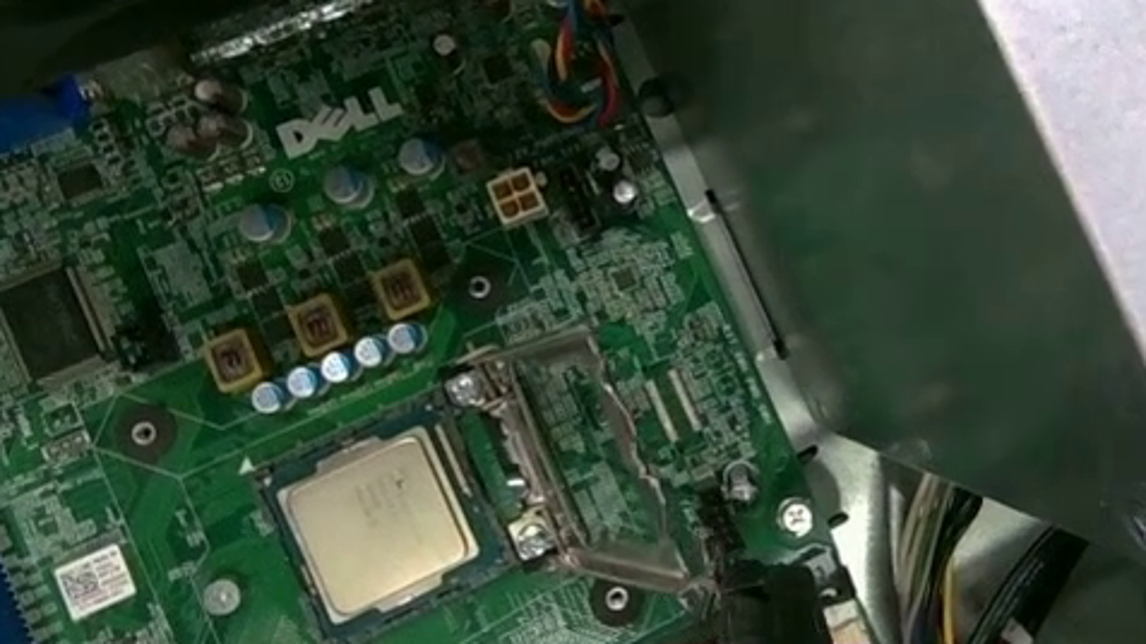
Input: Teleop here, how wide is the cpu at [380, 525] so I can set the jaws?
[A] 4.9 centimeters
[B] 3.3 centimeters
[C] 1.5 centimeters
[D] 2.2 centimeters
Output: B
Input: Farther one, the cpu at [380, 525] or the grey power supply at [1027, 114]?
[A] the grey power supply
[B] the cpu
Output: B
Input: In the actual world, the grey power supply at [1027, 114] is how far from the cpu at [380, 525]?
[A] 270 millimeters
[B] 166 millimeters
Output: B
